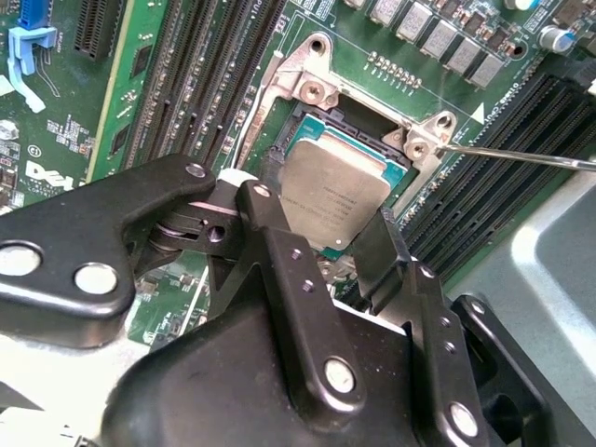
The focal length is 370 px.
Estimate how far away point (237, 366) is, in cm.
6.2
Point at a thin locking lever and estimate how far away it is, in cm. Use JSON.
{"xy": [521, 156], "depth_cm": 10.9}
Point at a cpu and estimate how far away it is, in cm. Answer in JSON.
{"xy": [337, 186], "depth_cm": 14.5}
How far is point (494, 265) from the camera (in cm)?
17.4
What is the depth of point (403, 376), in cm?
7.9
